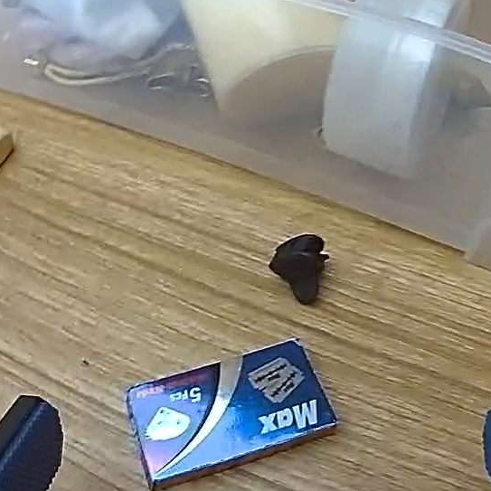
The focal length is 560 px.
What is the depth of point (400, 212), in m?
0.176
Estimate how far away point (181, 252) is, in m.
0.175
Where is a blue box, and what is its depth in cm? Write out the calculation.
Position in the image: (221, 415)
Endpoints: (136, 439), (321, 385)
Span in the image = √((321 - 136)² + (439 - 385)²) = 193 px
Actual span ≈ 4.8 cm
Depth = focal length × actual span / span in the image = 560 × 4.8 / 193 = 13.9 cm
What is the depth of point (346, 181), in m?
0.178
